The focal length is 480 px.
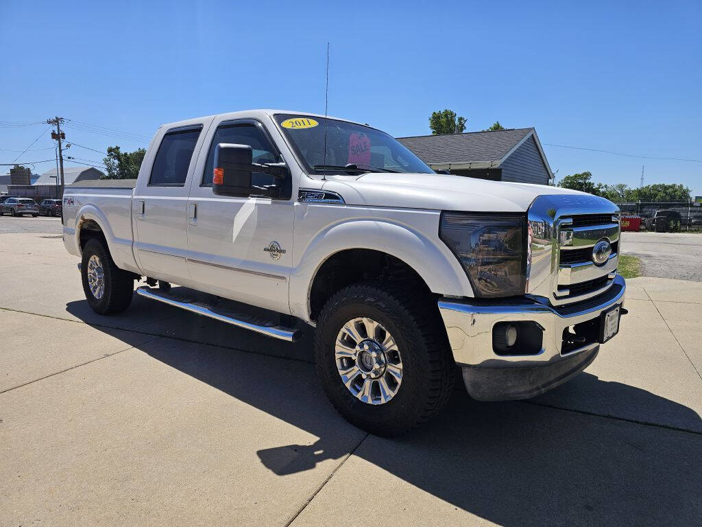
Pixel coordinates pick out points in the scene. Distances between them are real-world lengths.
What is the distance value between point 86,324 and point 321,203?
354 cm

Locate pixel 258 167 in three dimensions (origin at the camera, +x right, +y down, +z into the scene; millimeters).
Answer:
(-598, -620, 3137)

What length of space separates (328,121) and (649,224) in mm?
31025

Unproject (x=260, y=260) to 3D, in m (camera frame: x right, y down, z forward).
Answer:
(-0.64, -0.02, 3.44)

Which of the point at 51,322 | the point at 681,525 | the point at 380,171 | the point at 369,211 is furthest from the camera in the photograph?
the point at 51,322

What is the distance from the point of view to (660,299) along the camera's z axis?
6.92m

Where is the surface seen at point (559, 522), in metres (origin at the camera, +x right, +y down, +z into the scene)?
(0.92, 1.15, 2.15)

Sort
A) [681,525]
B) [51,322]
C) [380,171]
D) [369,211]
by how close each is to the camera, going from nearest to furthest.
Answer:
1. [681,525]
2. [369,211]
3. [380,171]
4. [51,322]

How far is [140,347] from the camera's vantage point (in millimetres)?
4438

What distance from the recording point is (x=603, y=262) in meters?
2.92

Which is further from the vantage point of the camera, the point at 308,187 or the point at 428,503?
the point at 308,187

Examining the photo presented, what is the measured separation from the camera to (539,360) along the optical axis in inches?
98.0

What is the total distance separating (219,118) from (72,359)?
2.38m

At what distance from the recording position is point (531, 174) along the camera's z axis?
24391 mm

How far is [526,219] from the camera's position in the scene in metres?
2.46

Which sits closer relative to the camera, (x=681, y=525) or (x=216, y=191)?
(x=681, y=525)

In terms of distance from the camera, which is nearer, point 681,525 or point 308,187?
point 681,525

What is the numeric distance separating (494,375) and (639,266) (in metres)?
9.72

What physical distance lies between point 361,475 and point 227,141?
280 cm

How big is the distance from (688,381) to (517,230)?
99.8 inches

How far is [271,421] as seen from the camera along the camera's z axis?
3049 mm

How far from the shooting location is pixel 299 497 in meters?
2.30

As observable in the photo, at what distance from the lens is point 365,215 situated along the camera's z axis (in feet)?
9.27
